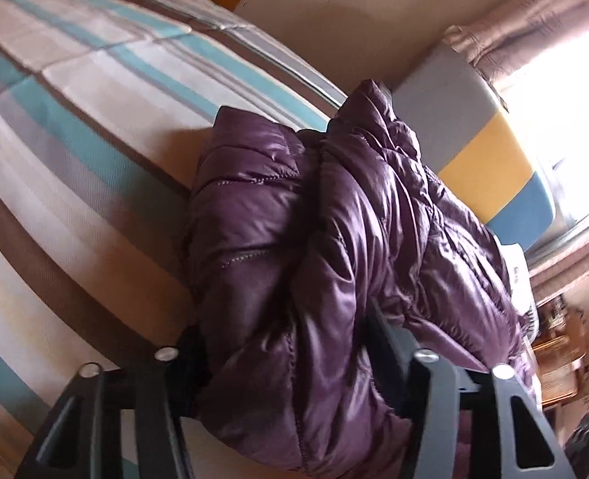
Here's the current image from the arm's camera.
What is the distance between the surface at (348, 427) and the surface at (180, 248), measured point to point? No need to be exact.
It comes to 10 cm.

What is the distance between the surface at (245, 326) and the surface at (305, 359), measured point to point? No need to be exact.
It comes to 2 cm.

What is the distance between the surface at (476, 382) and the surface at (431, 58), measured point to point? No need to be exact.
It comes to 113 cm.

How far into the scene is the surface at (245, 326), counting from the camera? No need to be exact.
9 cm, roughly.

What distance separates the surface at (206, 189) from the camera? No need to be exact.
I'd estimate 11 cm.

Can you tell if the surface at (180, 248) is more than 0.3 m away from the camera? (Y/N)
N.

